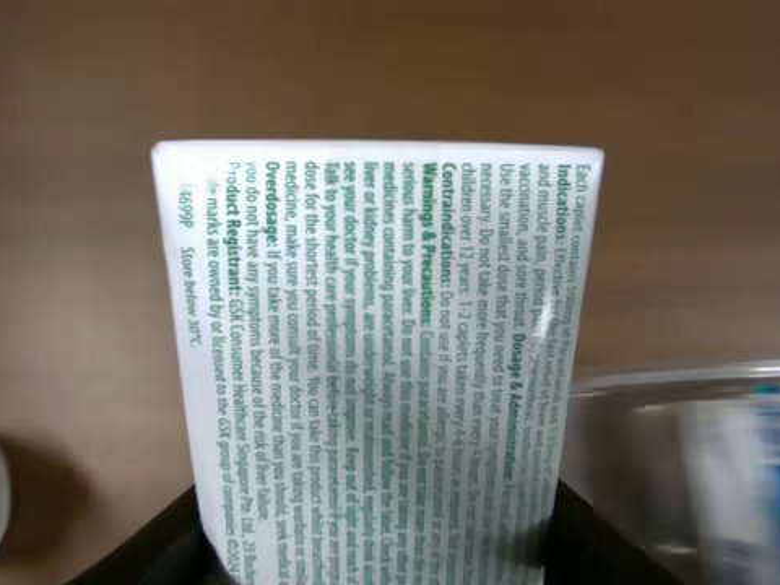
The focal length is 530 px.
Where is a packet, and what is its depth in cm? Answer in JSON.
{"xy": [376, 259], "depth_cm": 5.9}
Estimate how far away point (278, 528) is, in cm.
6.8
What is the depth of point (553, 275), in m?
0.06
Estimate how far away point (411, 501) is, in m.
0.07
